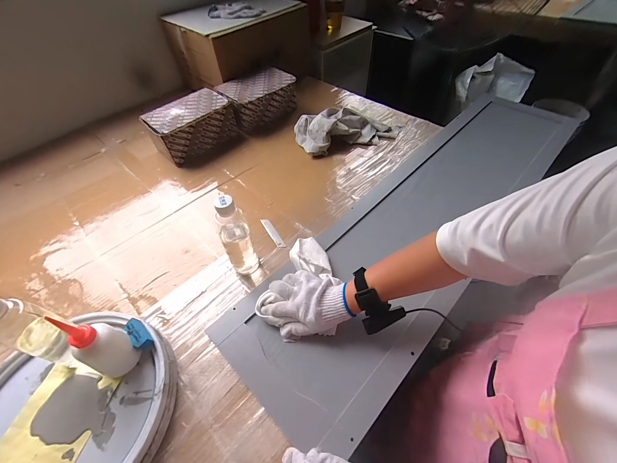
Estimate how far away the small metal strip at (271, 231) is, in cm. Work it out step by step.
Opposite edges: (263, 219), (282, 247)
Real size ≈ 8.1 cm
Size in the image = √((282 − 263)² + (247 − 219)²) = 34 px
Focal length ≈ 280 px
Depth = focal length × real size ÷ size in the image = 280 × 8.1 ÷ 34 = 66.7 cm
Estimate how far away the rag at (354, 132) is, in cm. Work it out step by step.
Opposite edges: (301, 147), (400, 126)
Real size ≈ 31.3 cm
Size in the image = √((400 − 301)² + (147 − 126)²) = 101 px
Depth = focal length × real size ÷ size in the image = 280 × 31.3 ÷ 101 = 86.8 cm
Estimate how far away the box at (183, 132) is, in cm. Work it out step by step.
Opposite edges: (154, 144), (232, 109)
Real size ≈ 26.9 cm
Size in the image = √((232 − 154)² + (144 − 109)²) = 85 px
Depth = focal length × real size ÷ size in the image = 280 × 26.9 ÷ 85 = 88.6 cm
